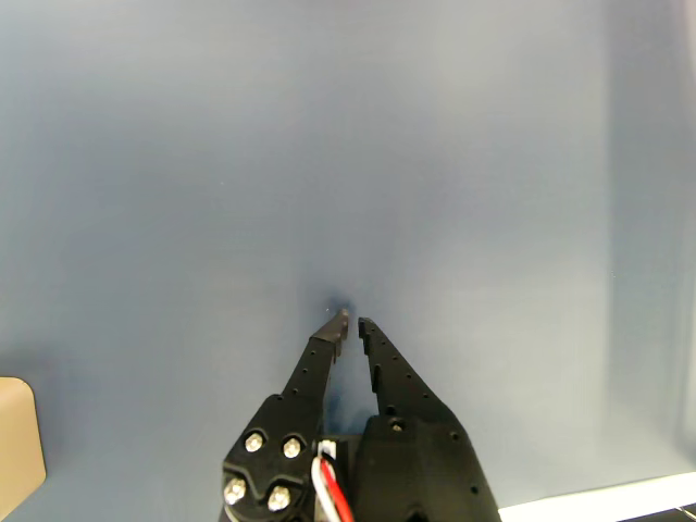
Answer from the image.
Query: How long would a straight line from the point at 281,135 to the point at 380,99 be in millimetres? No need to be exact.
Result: 59 mm
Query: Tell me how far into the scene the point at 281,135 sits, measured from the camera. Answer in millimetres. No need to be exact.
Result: 148 mm
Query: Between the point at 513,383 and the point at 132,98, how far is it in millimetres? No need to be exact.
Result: 273 mm
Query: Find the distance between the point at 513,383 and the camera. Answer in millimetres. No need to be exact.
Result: 161 mm
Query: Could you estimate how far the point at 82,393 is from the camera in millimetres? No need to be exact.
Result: 154 mm
